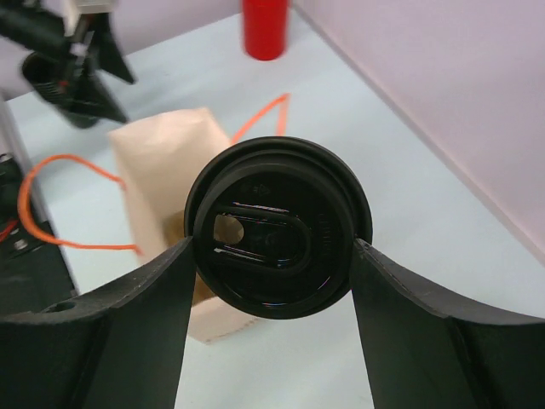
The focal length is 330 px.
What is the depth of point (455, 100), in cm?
60.5
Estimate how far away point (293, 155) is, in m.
0.142
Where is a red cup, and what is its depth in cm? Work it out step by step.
Position in the image: (264, 16)
Edge pixels: (243, 30), (286, 30)
Size in the image = 286 − 243 = 43 px
True size ≈ 9.3 cm
Depth = focal length × true size / size in the image = 330 × 9.3 / 43 = 71.4 cm
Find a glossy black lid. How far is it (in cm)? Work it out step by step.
Position in the image: (294, 202)
Edge pixels: (250, 141), (310, 314)
Size in the image = √((310 − 250)² + (314 − 141)²) = 183 px
True size ≈ 8.5 cm
Depth = focal length × true size / size in the image = 330 × 8.5 / 183 = 15.3 cm
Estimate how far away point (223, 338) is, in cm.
51.7
